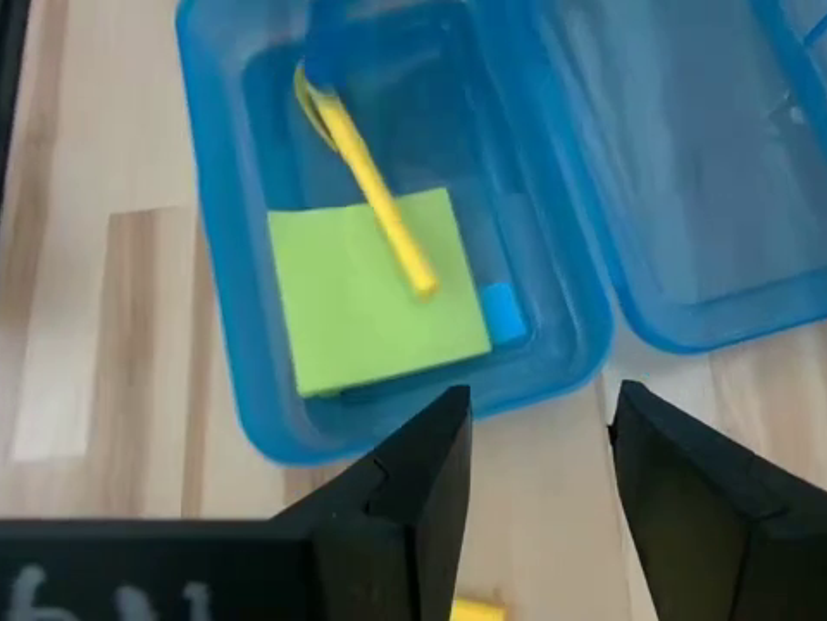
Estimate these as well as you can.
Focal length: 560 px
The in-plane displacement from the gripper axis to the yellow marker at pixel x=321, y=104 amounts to 8.8 cm to the left and 5.5 cm up.
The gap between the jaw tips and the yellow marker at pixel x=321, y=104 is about 20.6 cm.
